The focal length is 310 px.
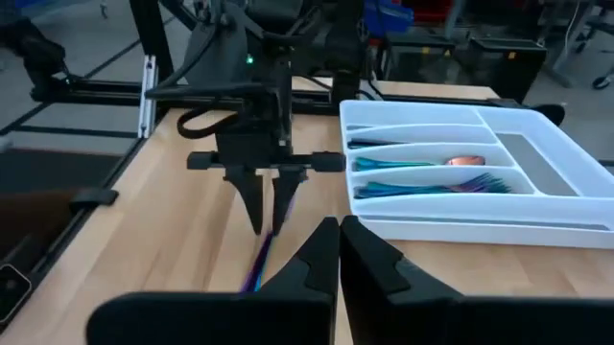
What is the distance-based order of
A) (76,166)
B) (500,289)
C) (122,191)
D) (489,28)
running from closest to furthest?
(500,289) → (122,191) → (76,166) → (489,28)

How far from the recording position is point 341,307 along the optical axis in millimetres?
333

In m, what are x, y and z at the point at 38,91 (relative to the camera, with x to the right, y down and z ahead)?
(-0.545, -0.168, 0.618)

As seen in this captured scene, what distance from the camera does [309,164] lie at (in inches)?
13.45

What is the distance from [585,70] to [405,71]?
2.299m

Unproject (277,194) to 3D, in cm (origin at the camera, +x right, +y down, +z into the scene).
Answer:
(-3.5, 2.2, 34.9)

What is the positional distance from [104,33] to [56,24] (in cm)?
65.8

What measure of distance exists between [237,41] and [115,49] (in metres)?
3.484

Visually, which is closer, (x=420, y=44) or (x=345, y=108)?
(x=345, y=108)

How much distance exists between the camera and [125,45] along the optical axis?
3.104 meters

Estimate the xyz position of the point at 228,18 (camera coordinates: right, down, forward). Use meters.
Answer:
(-0.069, -0.136, 0.267)

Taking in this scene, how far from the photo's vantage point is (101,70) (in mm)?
2655

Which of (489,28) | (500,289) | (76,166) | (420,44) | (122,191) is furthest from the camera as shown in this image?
(489,28)

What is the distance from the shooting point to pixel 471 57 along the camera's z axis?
86.77 inches

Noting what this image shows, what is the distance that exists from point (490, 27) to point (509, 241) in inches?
139.59

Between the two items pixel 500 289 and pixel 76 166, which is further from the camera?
pixel 76 166

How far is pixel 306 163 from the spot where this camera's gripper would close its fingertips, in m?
0.236

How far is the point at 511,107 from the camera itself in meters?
0.650

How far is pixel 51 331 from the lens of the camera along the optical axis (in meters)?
0.302

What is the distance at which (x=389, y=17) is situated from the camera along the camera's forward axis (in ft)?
8.699

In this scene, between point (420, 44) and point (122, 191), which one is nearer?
point (122, 191)

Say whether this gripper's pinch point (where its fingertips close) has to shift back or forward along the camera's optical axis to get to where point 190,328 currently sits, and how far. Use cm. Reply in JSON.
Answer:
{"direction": "back", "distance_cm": 7.4}

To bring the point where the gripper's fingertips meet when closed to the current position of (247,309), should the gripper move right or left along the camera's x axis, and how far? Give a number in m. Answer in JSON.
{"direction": "left", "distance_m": 0.017}

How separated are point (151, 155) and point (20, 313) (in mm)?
272

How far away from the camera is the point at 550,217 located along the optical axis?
0.382 meters

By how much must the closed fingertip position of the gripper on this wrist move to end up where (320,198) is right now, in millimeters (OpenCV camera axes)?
(7, 17, 347)
